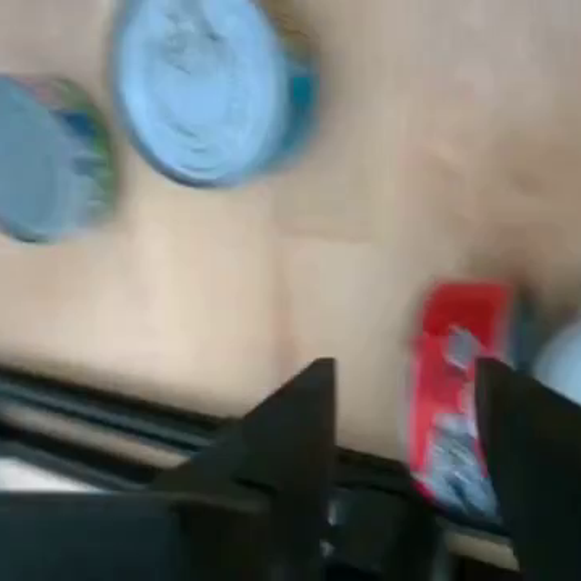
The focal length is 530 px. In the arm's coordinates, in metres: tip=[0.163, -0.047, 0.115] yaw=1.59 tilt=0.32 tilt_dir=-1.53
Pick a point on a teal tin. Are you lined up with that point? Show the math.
Teal tin: at (210, 65)
Where the gripper would land: (469, 240)
Error right in the picture ≈ -0.102 m
Error up in the picture ≈ 0.071 m
Picture right, in the arm's axes = (cos(yaw), sin(yaw)) = (cos(1.59), sin(1.59)) = (-0.019, 1.000)
Picture up, in the arm's axes = (-sin(yaw), cos(yaw)) = (-1.000, -0.019)
Move = error right × picture right + error up × picture up = -0.102 × (-0.019, 1.000) + 0.071 × (-1.000, -0.019) = (-0.069, -0.103) m
New position = tip + move = (0.163, -0.047) + (-0.069, -0.103) = (0.094, -0.150) m
Length of the move = √((-0.069)² + (-0.103)²) = 0.124 m
Lined up (within 0.02 m)? 0.124 ≥ 0.02, so no
